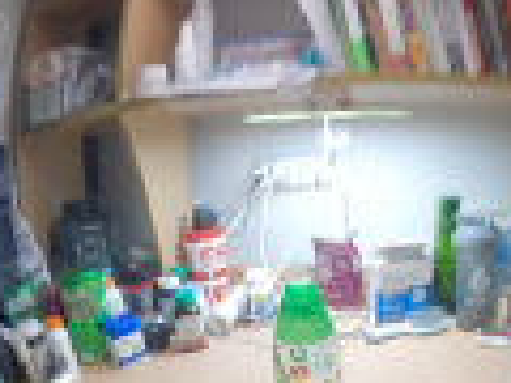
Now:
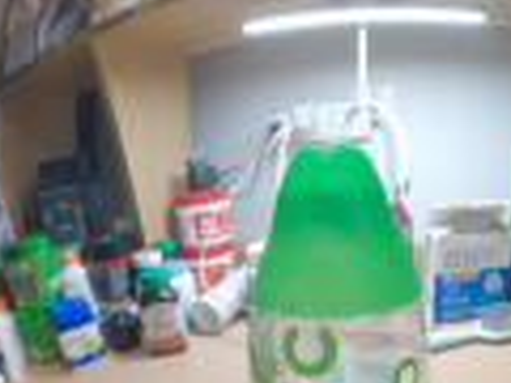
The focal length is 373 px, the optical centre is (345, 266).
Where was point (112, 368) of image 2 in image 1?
[152, 363]
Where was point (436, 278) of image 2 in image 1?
[377, 293]
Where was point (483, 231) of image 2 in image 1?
[409, 261]
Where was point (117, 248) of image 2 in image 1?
[143, 274]
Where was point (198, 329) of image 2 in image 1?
[212, 332]
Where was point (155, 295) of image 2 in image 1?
[185, 310]
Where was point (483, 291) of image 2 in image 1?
[411, 300]
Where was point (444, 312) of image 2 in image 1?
[385, 315]
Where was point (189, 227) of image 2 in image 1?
[196, 257]
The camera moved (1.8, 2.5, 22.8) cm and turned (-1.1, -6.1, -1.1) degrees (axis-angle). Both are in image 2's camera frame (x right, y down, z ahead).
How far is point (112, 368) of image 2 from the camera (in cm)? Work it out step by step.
Same point in image 1: (152, 363)
Lens distortion: too large to triangulate
Depth by eye ≈ 39.8 cm
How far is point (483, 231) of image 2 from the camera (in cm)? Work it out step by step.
Same point in image 1: (409, 261)
Lens distortion: too large to triangulate
Depth by eye ≈ 47.7 cm
